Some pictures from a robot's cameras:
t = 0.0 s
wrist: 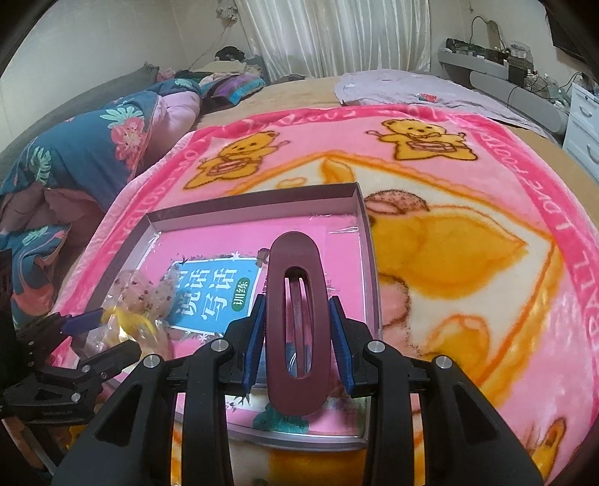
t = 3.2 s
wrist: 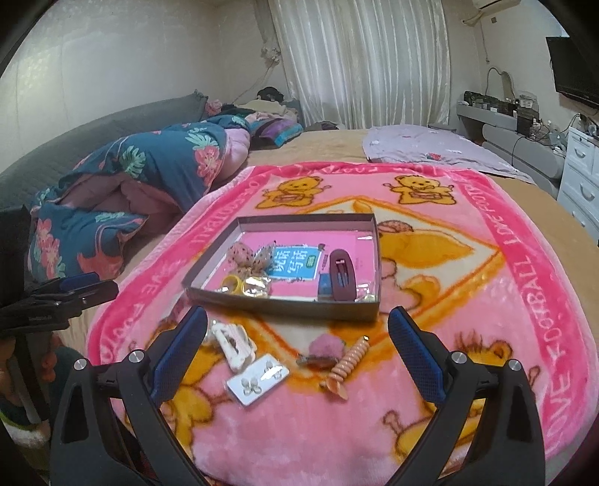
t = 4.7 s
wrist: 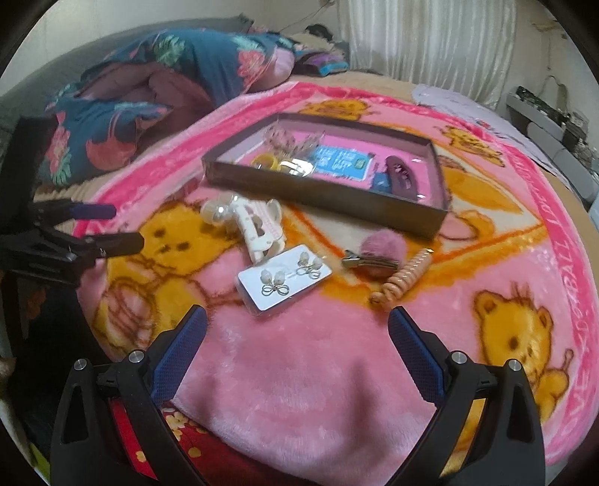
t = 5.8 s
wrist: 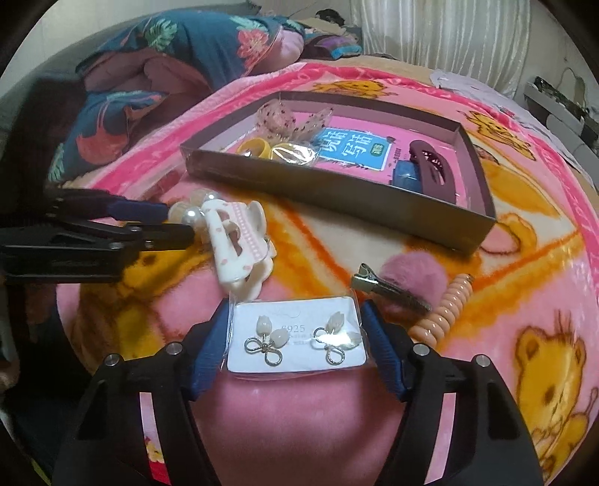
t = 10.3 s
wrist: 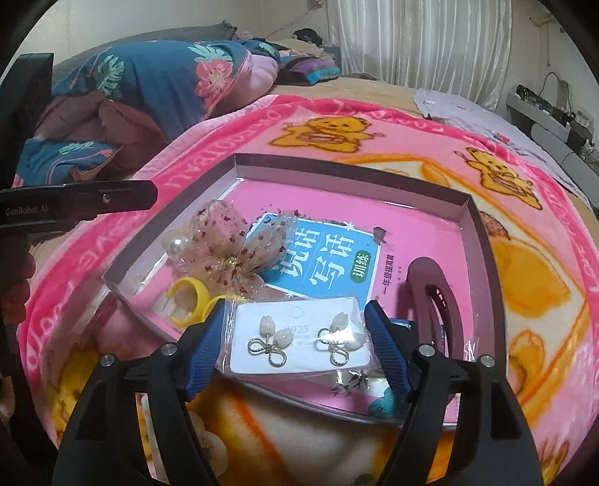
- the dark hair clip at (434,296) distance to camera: 13 cm
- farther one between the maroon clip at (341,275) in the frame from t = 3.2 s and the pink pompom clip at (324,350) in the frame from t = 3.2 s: The maroon clip
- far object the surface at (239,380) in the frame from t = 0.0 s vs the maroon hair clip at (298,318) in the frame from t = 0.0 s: The maroon hair clip at (298,318) in the frame from t = 0.0 s
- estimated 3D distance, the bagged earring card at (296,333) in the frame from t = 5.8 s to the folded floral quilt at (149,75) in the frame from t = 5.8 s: 73 cm
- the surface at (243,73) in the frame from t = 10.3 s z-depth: 48 cm
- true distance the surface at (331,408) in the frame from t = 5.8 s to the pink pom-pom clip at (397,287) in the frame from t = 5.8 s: 7 cm
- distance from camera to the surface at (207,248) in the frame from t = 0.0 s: 26 cm
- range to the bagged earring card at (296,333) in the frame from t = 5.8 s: 10 cm
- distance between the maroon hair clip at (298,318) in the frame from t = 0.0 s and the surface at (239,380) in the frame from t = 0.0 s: 6 cm
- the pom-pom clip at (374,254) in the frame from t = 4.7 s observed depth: 17 cm
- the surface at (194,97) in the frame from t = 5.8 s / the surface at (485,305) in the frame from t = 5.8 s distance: 73 cm
